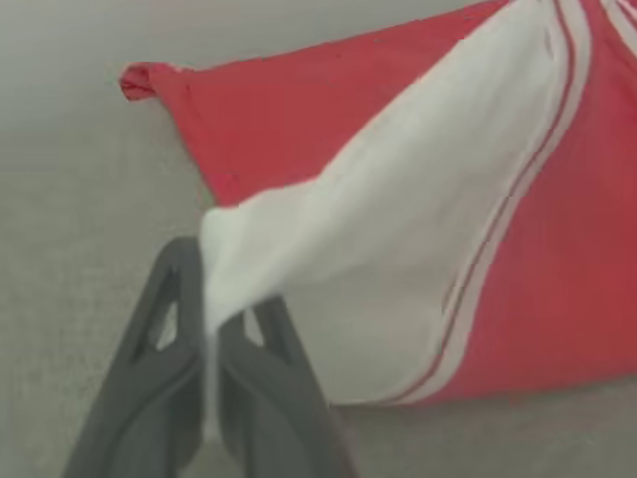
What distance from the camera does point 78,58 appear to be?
0.484 metres

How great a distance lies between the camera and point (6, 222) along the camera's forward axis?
0.880 ft

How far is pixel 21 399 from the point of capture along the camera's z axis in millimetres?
209

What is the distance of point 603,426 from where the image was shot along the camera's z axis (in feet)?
0.737

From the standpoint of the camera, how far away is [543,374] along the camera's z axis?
22.1 cm

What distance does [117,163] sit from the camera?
0.303 metres

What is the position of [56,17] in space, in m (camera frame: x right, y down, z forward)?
(-0.182, -0.156, 0.457)

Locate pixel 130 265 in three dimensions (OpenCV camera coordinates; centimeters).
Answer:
(-7.1, 1.0, 25.4)

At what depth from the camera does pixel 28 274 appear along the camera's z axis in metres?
0.247

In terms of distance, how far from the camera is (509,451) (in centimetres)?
21.5

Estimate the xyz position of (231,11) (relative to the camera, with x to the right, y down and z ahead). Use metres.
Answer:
(-0.064, -0.169, 0.499)

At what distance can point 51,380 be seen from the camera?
0.708 ft
